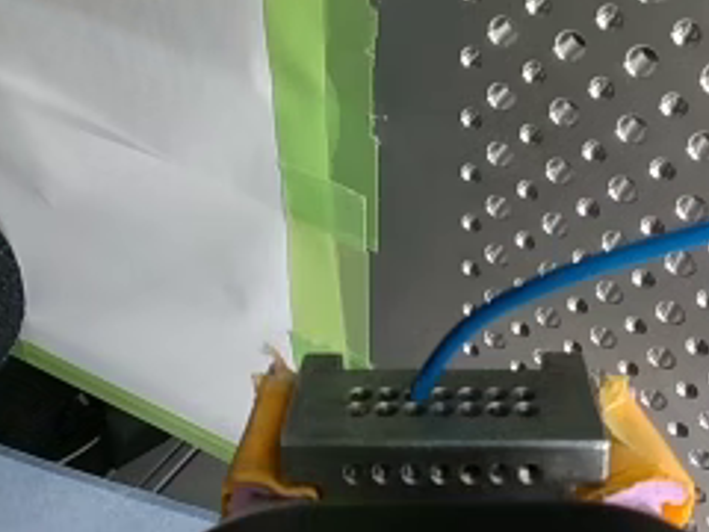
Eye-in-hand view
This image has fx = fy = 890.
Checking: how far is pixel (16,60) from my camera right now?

43 centimetres

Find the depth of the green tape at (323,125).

31 centimetres

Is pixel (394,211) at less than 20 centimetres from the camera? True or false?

False

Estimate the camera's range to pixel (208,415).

50 centimetres

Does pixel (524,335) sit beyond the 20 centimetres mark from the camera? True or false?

True

